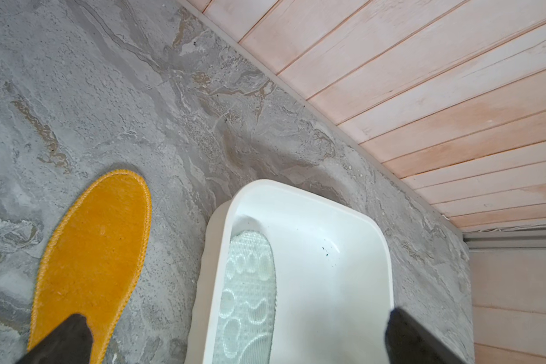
Operator: Gripper needs to go left or right to reach the fuzzy yellow insole at pixel column 91, row 263?
Robot: left
Operator: Along the approach vector, what's the offset from the TCP to the fuzzy yellow insole at pixel column 91, row 263?
Robot: 0.124 meters
